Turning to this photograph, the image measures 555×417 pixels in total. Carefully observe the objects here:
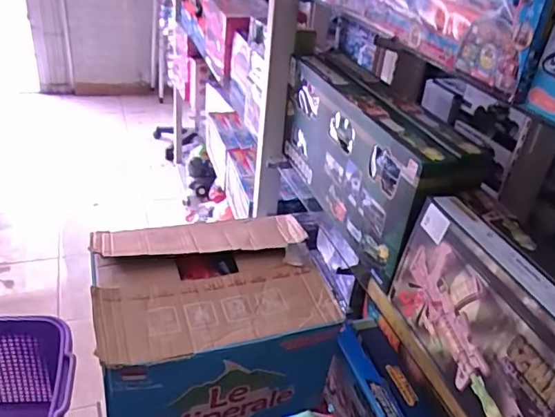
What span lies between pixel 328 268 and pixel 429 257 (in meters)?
0.472

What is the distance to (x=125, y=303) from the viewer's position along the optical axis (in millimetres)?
798

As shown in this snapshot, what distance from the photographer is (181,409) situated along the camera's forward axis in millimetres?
807

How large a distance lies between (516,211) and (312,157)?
0.416 meters

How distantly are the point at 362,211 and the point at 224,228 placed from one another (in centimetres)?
27.8

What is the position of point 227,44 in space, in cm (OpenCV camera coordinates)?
(-16.5, -54.0, 167.8)

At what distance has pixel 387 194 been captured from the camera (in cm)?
83.0

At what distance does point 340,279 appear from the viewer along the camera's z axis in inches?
43.10

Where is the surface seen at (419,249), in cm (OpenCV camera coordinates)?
(21.1, 6.1, 75.9)

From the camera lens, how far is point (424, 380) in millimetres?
865

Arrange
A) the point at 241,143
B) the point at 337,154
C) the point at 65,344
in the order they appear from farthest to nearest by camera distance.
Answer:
the point at 241,143
the point at 337,154
the point at 65,344

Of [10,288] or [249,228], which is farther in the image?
[10,288]

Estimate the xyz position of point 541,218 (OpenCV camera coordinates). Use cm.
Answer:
(47.9, 1.8, 92.5)

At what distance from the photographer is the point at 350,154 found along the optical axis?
0.933 metres

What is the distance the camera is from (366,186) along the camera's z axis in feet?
2.898

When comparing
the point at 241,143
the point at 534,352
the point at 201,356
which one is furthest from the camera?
the point at 241,143

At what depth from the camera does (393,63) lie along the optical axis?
46.42 inches

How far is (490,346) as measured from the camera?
0.619m

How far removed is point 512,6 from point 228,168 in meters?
1.166

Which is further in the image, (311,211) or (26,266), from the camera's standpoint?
(26,266)

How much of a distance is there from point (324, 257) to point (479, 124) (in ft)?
1.515

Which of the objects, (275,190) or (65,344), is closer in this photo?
(65,344)

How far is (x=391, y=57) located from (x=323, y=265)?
0.507m
